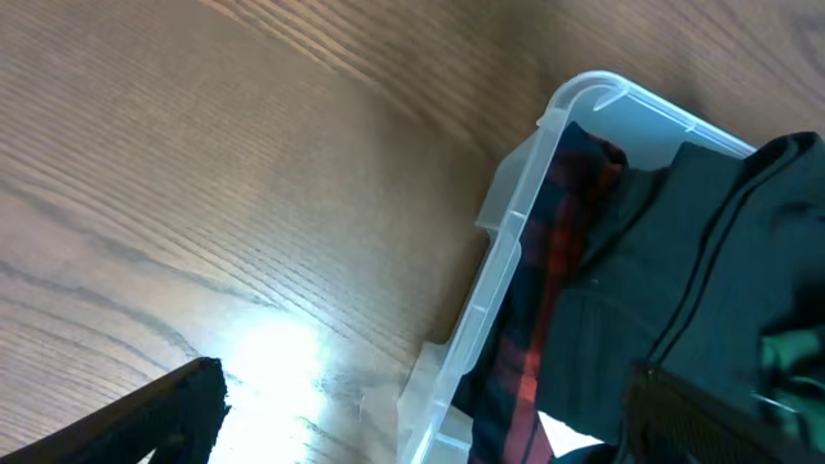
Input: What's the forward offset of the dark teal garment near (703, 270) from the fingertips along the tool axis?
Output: 11.1 cm
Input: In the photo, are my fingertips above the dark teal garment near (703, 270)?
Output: no
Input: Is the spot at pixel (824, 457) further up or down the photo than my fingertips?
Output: down
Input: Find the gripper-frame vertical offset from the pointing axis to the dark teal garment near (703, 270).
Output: 3.7 cm down
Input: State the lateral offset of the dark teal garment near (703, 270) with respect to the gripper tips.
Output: 14.7 cm right
